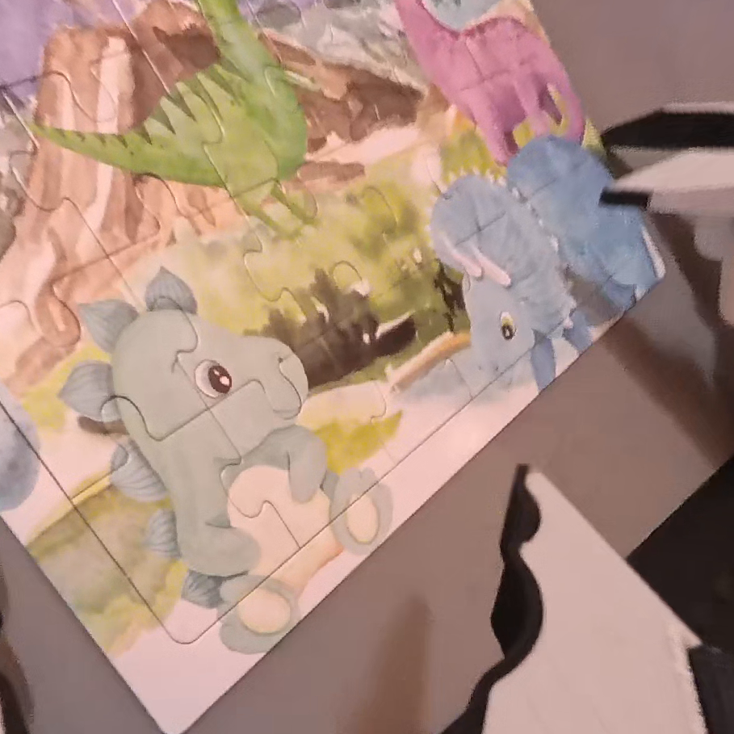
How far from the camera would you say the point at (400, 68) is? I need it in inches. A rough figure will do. 11 inches
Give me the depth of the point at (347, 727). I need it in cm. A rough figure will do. 17 centimetres
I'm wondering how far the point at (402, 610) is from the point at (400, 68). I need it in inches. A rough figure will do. 8 inches
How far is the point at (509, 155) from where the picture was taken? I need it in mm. 296 millimetres
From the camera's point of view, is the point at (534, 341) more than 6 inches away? yes
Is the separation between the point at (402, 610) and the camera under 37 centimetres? yes
